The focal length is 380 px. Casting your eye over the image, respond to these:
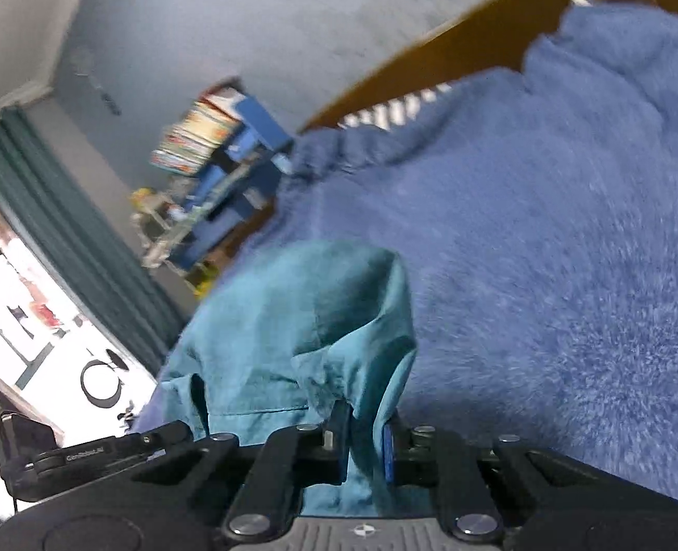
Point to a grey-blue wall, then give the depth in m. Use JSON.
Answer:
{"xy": [283, 23], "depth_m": 1.751}

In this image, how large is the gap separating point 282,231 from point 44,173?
88.33 inches

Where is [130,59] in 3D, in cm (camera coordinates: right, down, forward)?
(-145.0, -153.5, 213.3)

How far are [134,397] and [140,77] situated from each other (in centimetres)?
305.5

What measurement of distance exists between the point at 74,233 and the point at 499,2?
2894 mm

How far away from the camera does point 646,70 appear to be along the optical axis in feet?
1.69

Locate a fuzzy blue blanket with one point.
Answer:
(596,269)

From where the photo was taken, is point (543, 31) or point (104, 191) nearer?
point (543, 31)

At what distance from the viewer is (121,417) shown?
11.177 ft

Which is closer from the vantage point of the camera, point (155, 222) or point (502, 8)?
point (502, 8)

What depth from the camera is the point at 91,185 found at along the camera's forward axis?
268.2 cm

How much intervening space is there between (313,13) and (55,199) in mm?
2161

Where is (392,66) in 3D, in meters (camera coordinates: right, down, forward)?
(0.238, -1.001, 1.667)

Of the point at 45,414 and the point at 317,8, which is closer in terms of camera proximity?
the point at 317,8

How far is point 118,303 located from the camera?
8.078 ft

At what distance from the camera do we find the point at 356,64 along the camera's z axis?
5.897 feet

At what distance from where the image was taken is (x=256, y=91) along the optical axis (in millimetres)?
2055

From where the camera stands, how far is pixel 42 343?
3.15 metres

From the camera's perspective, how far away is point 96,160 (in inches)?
109.12
